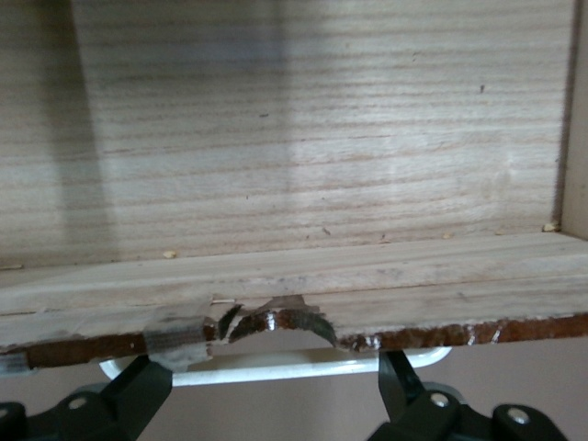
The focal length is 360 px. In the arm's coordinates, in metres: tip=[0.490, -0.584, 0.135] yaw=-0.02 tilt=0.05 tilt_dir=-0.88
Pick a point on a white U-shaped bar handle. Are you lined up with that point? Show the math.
White U-shaped bar handle: pixel (276, 365)
Where the gripper would land: (277, 319)
Error right in the picture ≈ 0.000 m
Error up in the picture ≈ -0.008 m
Picture right, in the arm's axes = (cos(yaw), sin(yaw)) = (cos(-0.02), sin(-0.02)) = (1.000, -0.020)
Picture up, in the arm's axes = (-sin(yaw), cos(yaw)) = (0.020, 1.000)
Move = error right * picture right + error up * picture up = 0.000 * (1.000, -0.020) + (-0.008) * (0.020, 1.000) = (0.000, -0.008) m
Goal = tip + move = (0.490, -0.584) + (0.000, -0.008) = (0.490, -0.592) m
Length of the move = sqrt(0.000^2 + (-0.008)^2) = 0.008 m
Lined up (within 0.02 m)? 0.008 < 0.02, so yes
